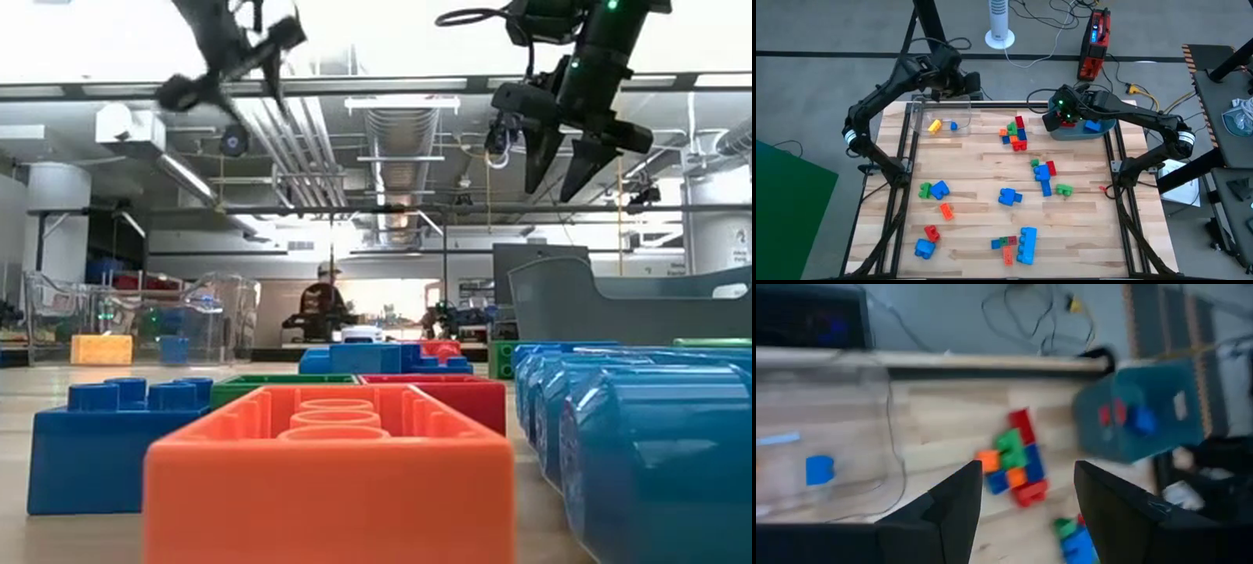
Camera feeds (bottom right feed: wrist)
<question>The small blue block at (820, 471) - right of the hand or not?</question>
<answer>No.</answer>
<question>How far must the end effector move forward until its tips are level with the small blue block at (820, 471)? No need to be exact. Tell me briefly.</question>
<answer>Looks like 156 mm.</answer>
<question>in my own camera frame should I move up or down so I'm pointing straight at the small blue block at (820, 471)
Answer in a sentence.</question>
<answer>Move the hand down.</answer>
